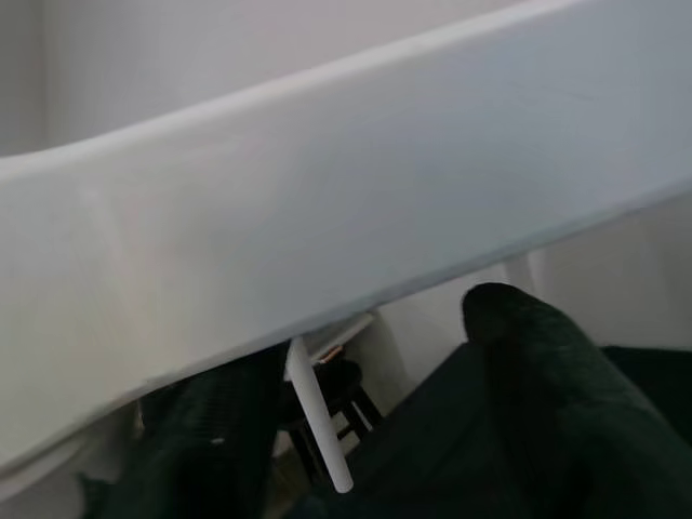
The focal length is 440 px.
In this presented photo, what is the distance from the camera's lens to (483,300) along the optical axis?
7.9 centimetres

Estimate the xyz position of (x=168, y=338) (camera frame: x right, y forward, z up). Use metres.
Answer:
(-0.026, 0.064, -0.011)

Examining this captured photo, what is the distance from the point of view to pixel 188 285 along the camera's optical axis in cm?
6.4

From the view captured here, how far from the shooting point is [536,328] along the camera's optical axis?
0.069 metres

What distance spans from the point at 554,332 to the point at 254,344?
1.82 inches

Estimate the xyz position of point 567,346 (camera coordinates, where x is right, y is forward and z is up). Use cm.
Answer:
(3.3, 6.6, -1.3)

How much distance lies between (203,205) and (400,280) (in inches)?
1.25

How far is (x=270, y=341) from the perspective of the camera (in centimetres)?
6.7

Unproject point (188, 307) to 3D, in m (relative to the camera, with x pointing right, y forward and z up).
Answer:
(-0.023, 0.064, -0.007)

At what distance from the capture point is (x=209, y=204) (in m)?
0.064

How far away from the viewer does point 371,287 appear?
0.221 ft

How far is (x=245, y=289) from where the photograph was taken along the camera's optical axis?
65mm

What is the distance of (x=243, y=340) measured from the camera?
6.5 centimetres

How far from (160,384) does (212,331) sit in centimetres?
1.1

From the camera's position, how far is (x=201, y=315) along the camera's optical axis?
64mm
